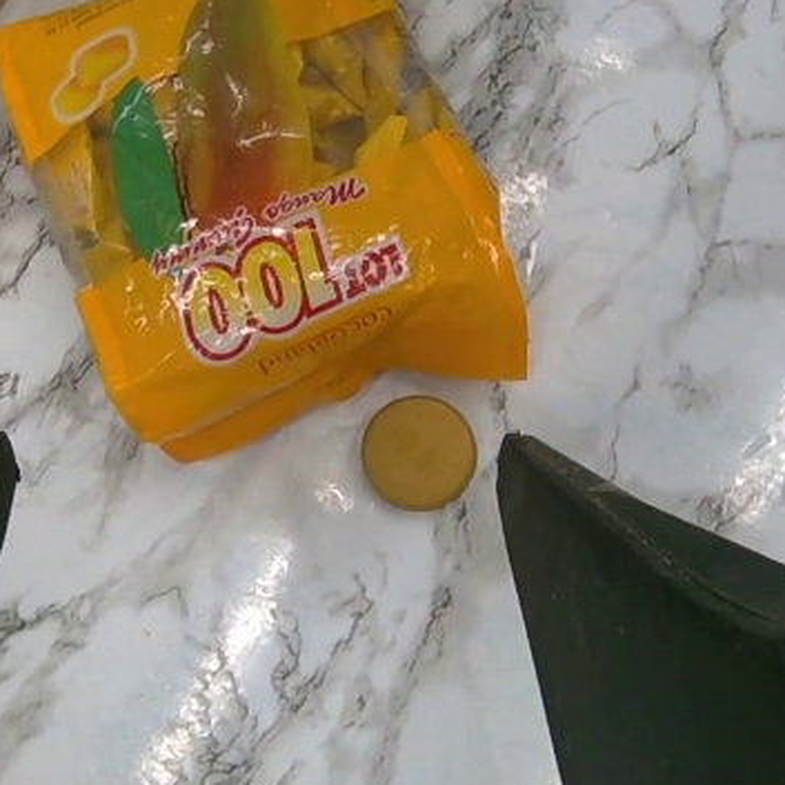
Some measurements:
Query: Depth-wise, which is further back, the orange snack packet or the golden-orange round plastic screw cap?
[A] the golden-orange round plastic screw cap
[B] the orange snack packet
Result: [A] the golden-orange round plastic screw cap
Query: Distance, the orange snack packet at (274, 207) to the golden-orange round plastic screw cap at (419, 441)?
[A] 0.189 m
[B] 0.098 m
[C] 0.700 m
[D] 0.364 m
Result: [B] 0.098 m
Query: How wide does the hand have to open to take the golden-orange round plastic screw cap?
[A] 0.078 m
[B] 0.020 m
[C] 0.039 m
[D] 0.155 m
Result: [C] 0.039 m
